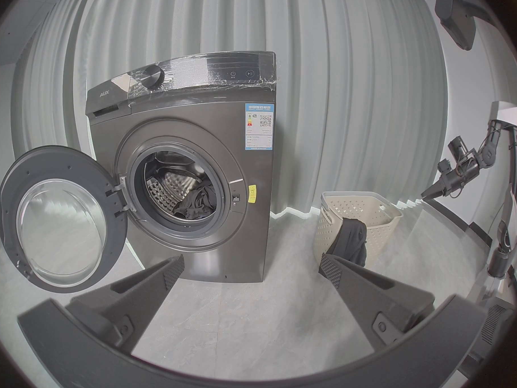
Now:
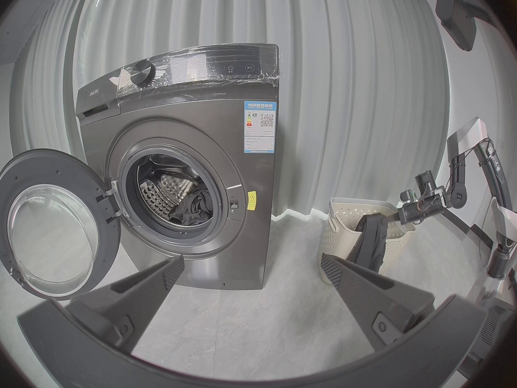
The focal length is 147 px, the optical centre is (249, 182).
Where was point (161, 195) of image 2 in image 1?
[165, 192]
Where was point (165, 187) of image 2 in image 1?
[169, 184]
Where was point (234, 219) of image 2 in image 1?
[236, 212]
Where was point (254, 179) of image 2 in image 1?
[254, 174]
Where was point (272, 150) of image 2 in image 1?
[270, 148]
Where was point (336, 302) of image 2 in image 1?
[334, 295]
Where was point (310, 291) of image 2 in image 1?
[309, 285]
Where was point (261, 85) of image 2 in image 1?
[260, 89]
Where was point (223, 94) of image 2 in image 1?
[226, 97]
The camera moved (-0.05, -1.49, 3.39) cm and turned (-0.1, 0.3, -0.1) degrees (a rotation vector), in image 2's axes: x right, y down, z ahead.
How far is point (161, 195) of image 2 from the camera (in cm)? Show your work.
Same point in image 1: (165, 192)
Lens distortion: too large to triangulate
Depth ≈ 66.3 cm
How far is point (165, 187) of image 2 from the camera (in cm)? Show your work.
Same point in image 1: (169, 184)
Lens distortion: too large to triangulate
Depth ≈ 68.7 cm
